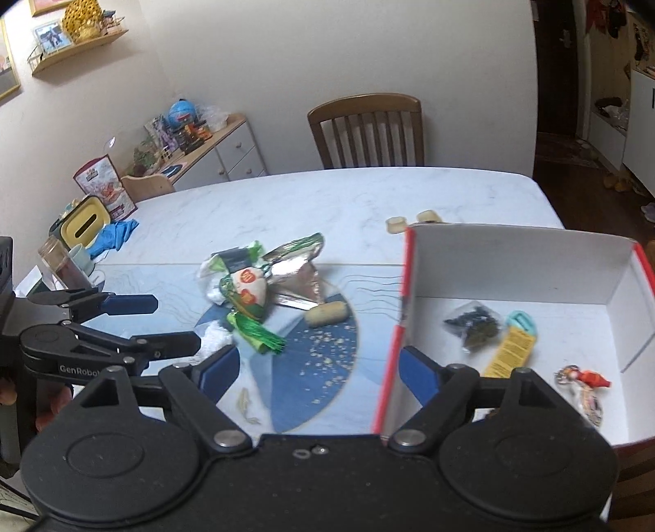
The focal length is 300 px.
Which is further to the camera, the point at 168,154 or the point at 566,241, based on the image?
the point at 168,154

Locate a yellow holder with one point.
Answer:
(85, 223)

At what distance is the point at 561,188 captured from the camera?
1.55 metres

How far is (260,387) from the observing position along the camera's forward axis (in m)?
0.33

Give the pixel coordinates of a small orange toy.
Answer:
(583, 378)

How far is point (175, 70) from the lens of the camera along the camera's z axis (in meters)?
1.08

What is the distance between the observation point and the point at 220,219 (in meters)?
0.63

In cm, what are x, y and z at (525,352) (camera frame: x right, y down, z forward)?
(19.6, 7.1, 24.0)

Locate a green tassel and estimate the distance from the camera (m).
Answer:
(257, 334), 0.359 m

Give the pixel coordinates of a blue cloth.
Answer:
[116,237]

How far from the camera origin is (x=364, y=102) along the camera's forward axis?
40.33 inches

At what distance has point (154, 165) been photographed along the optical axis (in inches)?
39.52

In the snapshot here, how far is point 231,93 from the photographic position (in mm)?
1151

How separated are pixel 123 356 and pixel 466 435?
0.18 meters

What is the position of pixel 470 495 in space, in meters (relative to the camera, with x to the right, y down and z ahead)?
(0.025, 0.037, 0.037)

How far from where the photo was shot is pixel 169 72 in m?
1.08

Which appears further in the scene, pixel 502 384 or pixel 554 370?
pixel 554 370

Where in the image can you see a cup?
(82,262)

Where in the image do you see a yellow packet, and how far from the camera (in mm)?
(511, 351), 246 mm

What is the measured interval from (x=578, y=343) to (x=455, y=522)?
347 mm

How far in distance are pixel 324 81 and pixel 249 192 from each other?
72.9cm

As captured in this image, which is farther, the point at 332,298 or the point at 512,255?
the point at 332,298

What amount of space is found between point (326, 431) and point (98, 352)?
0.22 meters
